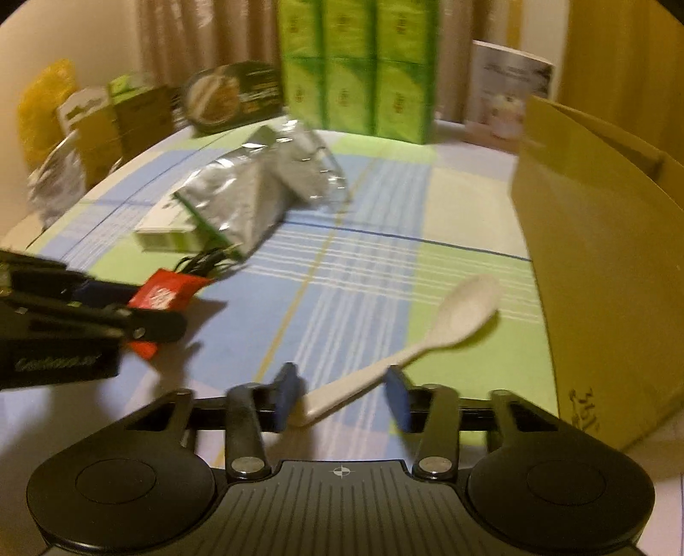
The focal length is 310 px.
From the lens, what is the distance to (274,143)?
27.6 cm

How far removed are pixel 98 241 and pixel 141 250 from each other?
8.1 centimetres

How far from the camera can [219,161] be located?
0.813 ft

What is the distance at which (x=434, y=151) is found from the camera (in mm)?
422

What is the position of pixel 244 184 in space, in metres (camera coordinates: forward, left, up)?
(0.254, 0.083, 0.096)

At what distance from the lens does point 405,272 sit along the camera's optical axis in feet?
0.772

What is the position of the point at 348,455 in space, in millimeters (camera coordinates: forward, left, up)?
(139, -4, -75)

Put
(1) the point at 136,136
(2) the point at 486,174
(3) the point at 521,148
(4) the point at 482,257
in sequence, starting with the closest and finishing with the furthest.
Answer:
(4) the point at 482,257, (3) the point at 521,148, (2) the point at 486,174, (1) the point at 136,136

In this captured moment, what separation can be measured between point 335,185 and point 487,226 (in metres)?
0.156

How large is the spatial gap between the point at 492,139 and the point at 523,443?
528 mm

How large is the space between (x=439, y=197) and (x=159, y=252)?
286 mm

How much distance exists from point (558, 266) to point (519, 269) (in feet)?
0.180

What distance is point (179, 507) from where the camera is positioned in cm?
4.0

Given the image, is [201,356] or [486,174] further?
[486,174]

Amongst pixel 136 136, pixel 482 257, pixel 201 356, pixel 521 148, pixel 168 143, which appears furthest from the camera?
pixel 136 136

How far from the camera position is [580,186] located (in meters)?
0.150

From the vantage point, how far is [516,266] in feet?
0.795

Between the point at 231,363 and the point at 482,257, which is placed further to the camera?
the point at 482,257

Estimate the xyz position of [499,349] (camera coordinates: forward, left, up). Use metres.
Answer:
(0.183, -0.100, -0.033)

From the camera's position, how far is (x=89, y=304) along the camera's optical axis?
14.4 cm

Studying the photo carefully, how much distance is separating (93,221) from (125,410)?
0.954 feet

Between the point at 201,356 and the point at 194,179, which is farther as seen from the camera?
the point at 194,179

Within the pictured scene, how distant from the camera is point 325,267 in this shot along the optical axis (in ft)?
0.783
